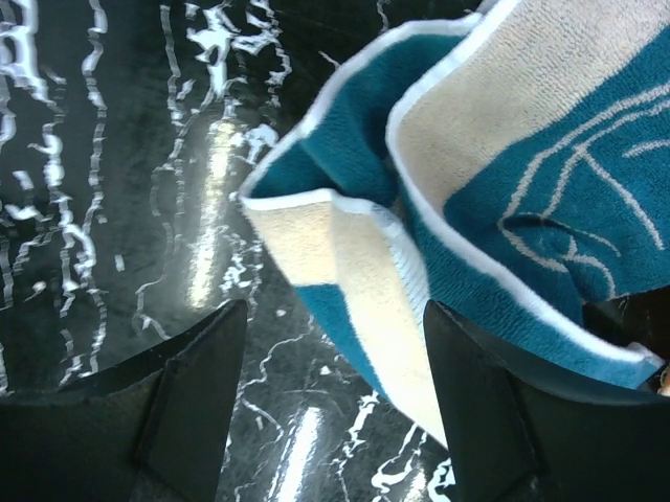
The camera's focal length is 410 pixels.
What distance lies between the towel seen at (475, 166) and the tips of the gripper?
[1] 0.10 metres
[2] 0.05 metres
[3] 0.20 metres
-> [1]
